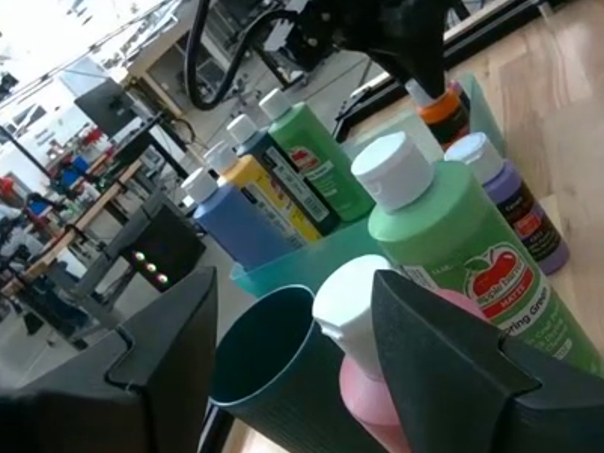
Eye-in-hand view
[request] If a fog effect that thickens with distance were added to this image, which of the pink bottle @ (341, 304) or the dark cup would look more washed out?
(A) the dark cup
(B) the pink bottle
[reply] (A) the dark cup
[request] If I put my fingers on the right side of the pink bottle @ (341, 304), from the camera's view, are they between the pink bottle @ (341, 304) and the yellow-orange bottle @ (241, 170)?
(A) yes
(B) no
[reply] (B) no
[request] If the green bottle @ (297, 131) and the pink bottle @ (341, 304) were lined up directly in front of the lens without changing how far each is from it, which would be at least partly hidden, the green bottle @ (297, 131) or the pink bottle @ (341, 304)?
(A) the pink bottle
(B) the green bottle
[reply] (B) the green bottle
[request] In the horizontal range covered by the pink bottle @ (341, 304) and the yellow-orange bottle @ (241, 170), is the pink bottle @ (341, 304) at the left or right end?
(A) right
(B) left
[reply] (A) right
[request] If the picture loses rows of pixels from its bottom, does the green bottle @ (297, 131) outlast the dark cup?
(A) yes
(B) no
[reply] (A) yes
